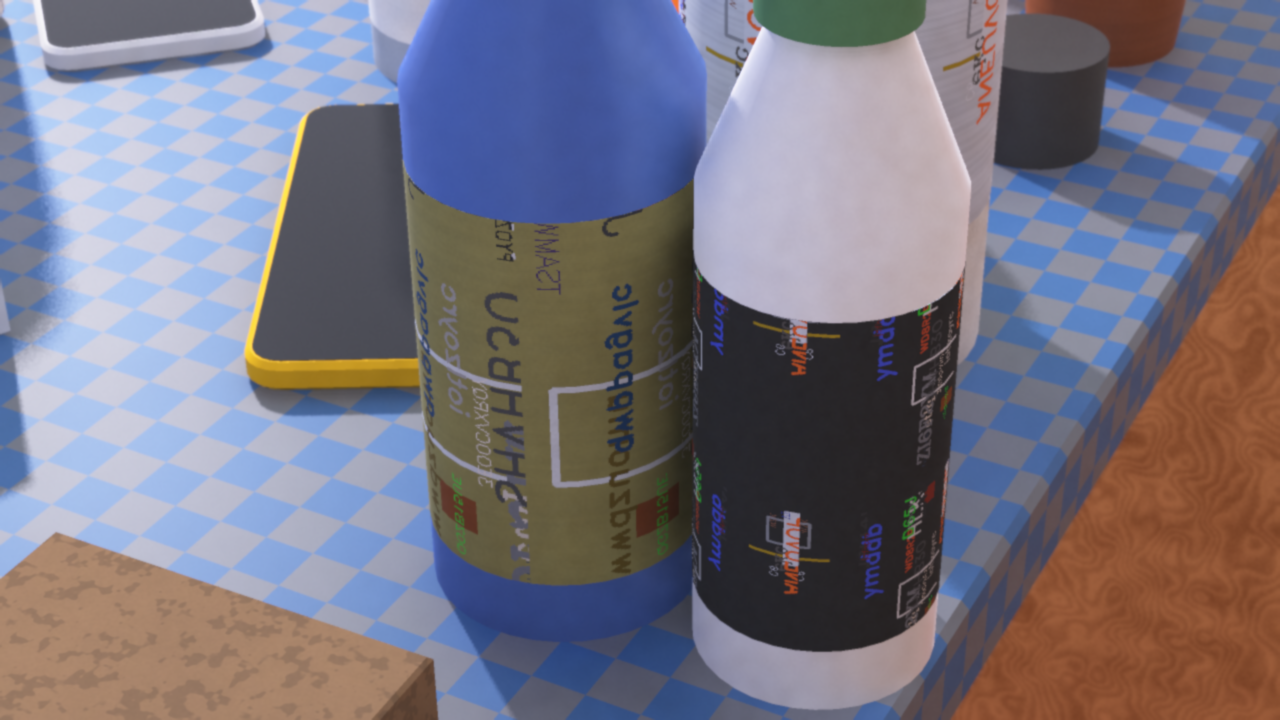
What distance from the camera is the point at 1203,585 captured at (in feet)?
3.91

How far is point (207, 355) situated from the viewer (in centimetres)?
55.0

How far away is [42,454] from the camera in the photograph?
51.4 cm

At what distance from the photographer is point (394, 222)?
58.9 centimetres

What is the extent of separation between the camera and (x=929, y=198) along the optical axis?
1.260 ft

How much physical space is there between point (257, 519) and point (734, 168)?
162mm

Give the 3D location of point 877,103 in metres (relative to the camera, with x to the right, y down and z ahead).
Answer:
(0.041, -0.044, 0.376)

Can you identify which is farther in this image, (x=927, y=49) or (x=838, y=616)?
(x=927, y=49)

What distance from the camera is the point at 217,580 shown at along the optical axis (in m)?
0.47

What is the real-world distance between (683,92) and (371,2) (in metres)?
0.29

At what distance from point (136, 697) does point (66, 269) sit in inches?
9.44

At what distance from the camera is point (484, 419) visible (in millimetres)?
430

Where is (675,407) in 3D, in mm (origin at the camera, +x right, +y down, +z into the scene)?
(7, 9, 437)

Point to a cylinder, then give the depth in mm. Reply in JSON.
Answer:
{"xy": [1050, 92], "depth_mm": 615}

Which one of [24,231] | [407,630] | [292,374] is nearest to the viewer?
[407,630]

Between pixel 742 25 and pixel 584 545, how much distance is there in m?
0.12

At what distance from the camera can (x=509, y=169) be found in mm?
397

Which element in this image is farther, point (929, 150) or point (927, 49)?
point (927, 49)
